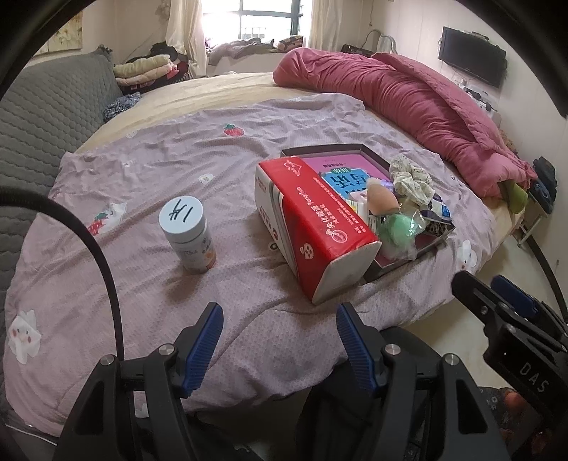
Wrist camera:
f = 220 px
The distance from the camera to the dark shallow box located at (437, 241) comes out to 296 mm.
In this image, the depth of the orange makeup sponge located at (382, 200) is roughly 255 mm.
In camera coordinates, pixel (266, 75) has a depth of 1253 mm.
